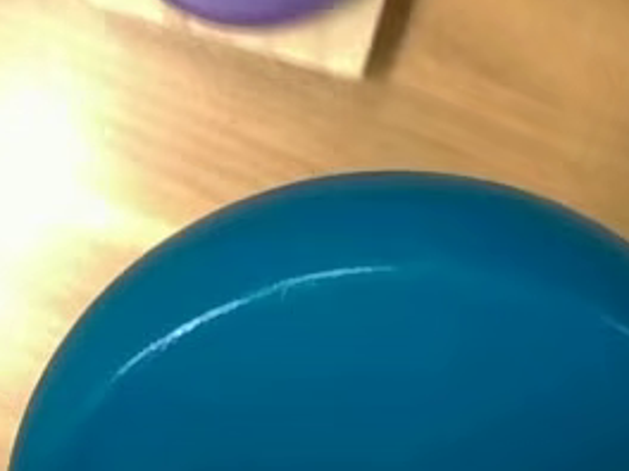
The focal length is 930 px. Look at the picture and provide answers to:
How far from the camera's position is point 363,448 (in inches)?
2.79

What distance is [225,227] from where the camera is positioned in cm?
7.4

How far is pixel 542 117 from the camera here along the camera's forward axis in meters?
0.276

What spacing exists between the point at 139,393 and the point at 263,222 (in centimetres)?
1.6

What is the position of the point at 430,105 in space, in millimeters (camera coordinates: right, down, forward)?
(35, -39, 278)

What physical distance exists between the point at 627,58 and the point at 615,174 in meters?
0.036

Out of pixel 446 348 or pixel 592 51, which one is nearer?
pixel 446 348

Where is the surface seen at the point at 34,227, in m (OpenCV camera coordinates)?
(-0.086, -0.003, 0.295)

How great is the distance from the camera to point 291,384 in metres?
0.069

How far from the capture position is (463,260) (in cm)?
6.6

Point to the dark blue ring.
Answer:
(399, 426)

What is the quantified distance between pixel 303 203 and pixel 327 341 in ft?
0.039

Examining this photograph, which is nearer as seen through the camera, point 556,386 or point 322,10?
point 556,386

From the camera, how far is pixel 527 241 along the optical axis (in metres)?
0.068

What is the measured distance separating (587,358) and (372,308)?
0.054 ft

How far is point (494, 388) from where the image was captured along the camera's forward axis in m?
0.068

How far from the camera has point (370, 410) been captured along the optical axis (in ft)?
0.228
